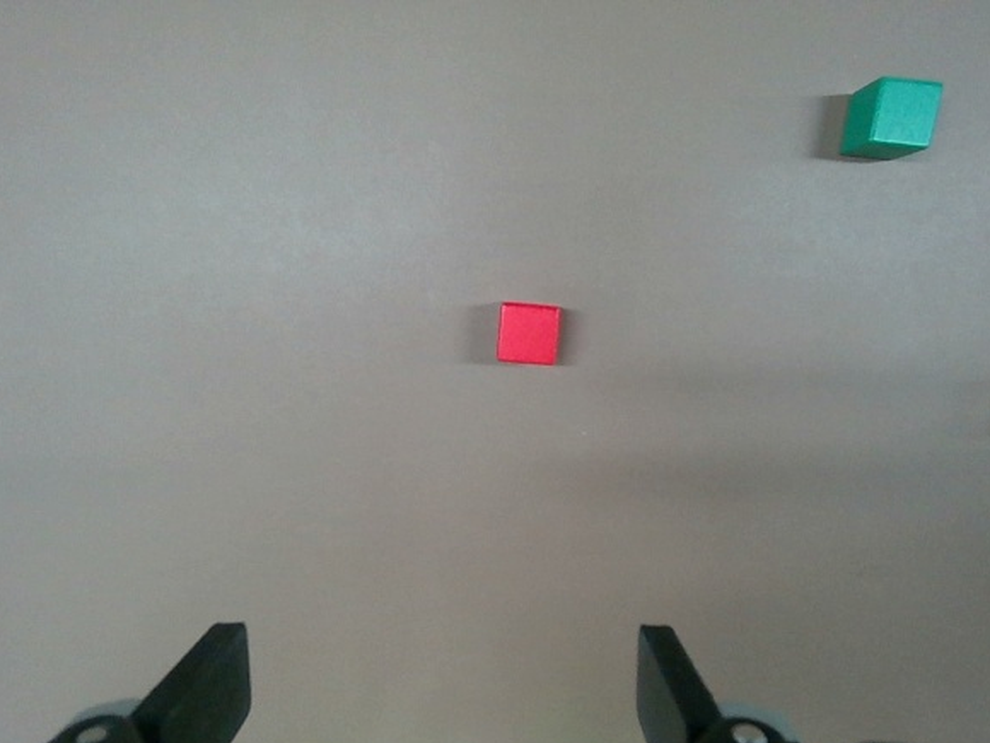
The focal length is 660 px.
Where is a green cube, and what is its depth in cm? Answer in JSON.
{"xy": [893, 111], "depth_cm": 52.4}
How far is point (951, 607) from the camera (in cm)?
65.0
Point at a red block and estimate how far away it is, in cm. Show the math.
Position in the image: (528, 333)
Edges: (498, 331), (559, 336)
Apparent span = sqrt((559 - 498)^2 + (336 - 331)^2) = 61 px
True span ≈ 5.2 cm
Depth = focal length * true span / apparent span = 660 * 5.2 / 61 = 56.3 cm
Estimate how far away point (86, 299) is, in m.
0.63
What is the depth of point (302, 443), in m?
0.64
